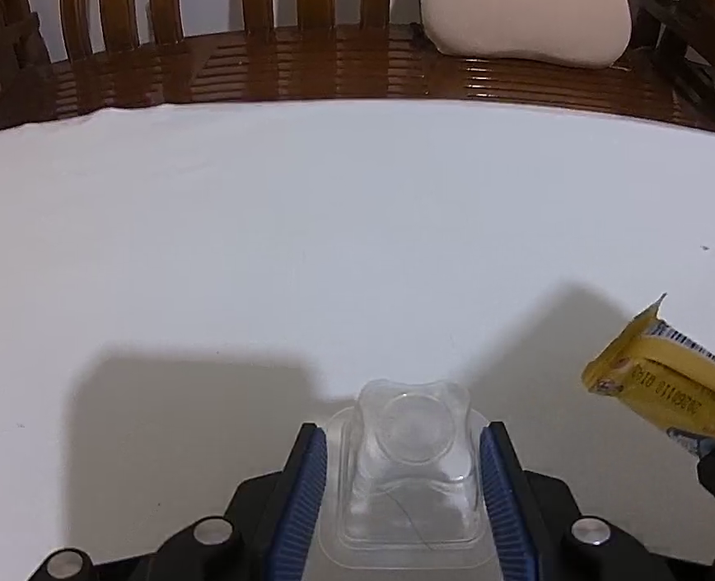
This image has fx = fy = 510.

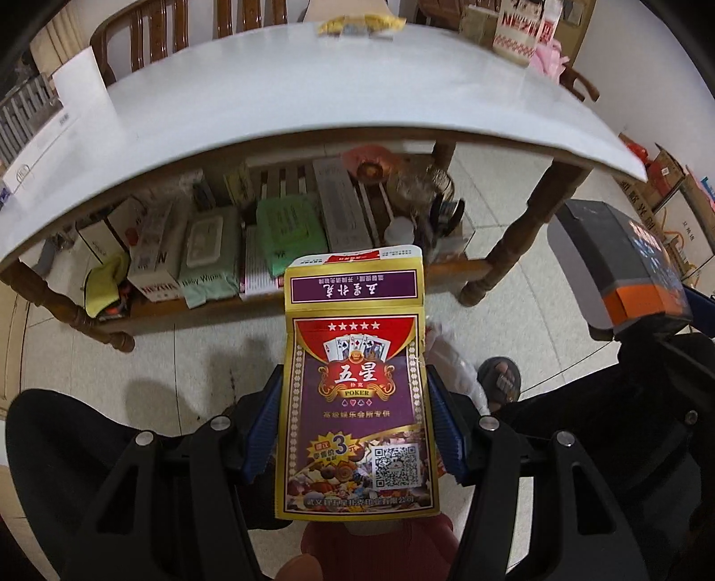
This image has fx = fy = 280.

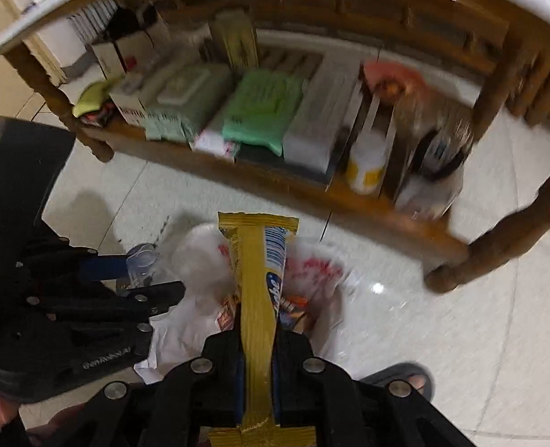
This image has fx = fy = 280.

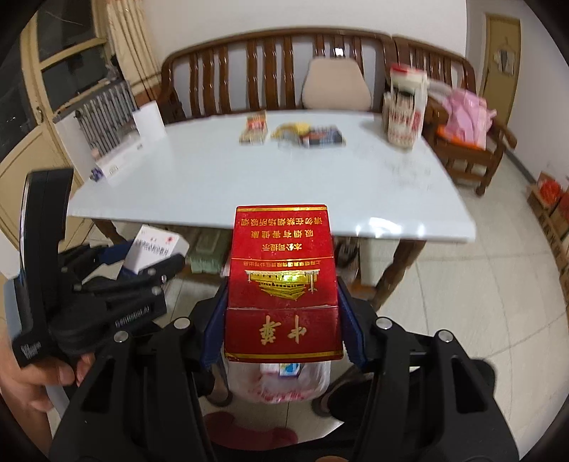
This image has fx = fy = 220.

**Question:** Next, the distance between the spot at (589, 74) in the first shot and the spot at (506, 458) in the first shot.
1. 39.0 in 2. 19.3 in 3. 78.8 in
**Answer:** 1. 39.0 in

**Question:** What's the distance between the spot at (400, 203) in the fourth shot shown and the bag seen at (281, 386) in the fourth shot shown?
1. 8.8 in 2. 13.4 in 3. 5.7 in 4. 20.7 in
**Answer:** 4. 20.7 in

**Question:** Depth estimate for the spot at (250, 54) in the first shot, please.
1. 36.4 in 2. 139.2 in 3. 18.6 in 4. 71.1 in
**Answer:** 1. 36.4 in

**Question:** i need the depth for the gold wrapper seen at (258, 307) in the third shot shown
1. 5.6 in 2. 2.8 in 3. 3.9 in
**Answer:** 3. 3.9 in

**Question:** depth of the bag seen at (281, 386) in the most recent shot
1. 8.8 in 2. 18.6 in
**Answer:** 2. 18.6 in

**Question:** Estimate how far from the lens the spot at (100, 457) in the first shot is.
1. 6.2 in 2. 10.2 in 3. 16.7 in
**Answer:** 1. 6.2 in

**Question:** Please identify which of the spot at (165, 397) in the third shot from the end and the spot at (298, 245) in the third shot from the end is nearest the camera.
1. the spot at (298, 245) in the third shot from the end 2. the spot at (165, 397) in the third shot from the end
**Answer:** 1. the spot at (298, 245) in the third shot from the end

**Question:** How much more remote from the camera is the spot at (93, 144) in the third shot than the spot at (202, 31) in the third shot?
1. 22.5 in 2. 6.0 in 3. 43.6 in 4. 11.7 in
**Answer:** 2. 6.0 in

